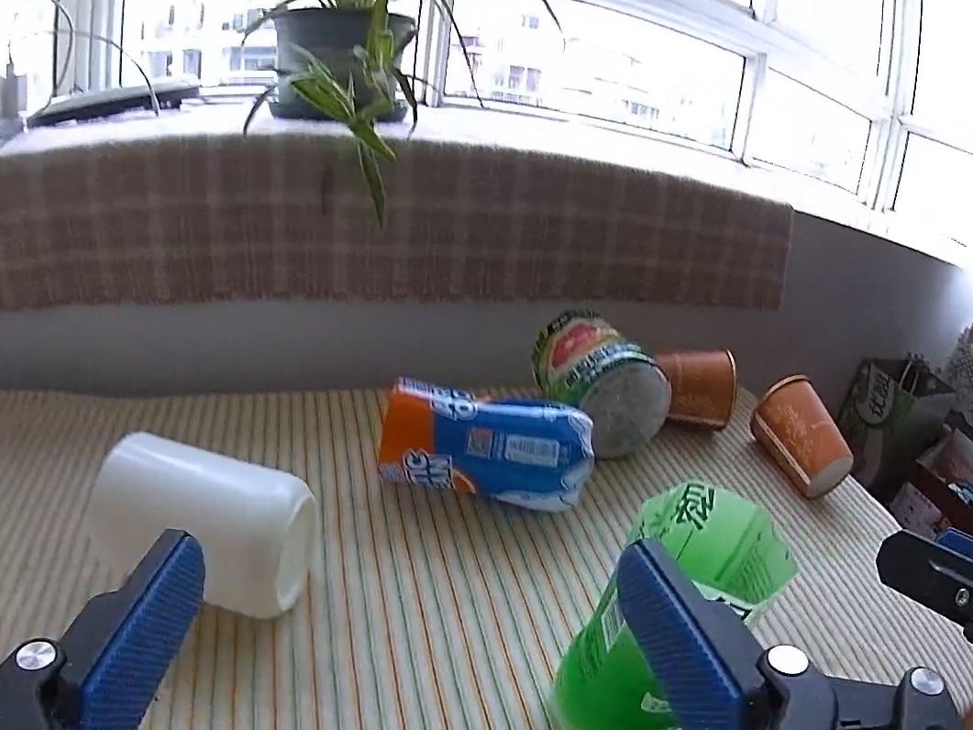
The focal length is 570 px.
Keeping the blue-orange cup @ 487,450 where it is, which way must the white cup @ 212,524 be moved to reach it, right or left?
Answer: right
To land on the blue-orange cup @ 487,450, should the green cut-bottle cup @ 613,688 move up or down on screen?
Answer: up
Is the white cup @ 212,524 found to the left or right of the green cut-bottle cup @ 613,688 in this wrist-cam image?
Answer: left
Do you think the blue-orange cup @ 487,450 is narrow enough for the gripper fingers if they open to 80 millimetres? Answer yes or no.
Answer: Yes
